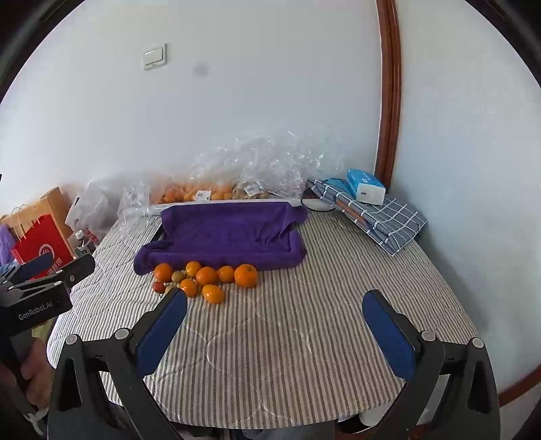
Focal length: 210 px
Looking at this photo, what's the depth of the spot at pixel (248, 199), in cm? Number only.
58.1
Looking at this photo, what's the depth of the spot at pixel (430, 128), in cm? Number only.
43.0
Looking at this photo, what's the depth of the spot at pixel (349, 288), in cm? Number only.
36.4
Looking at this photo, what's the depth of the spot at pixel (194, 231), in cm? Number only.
50.3
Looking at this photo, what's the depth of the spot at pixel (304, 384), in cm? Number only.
22.4
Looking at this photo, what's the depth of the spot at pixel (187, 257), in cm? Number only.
38.7
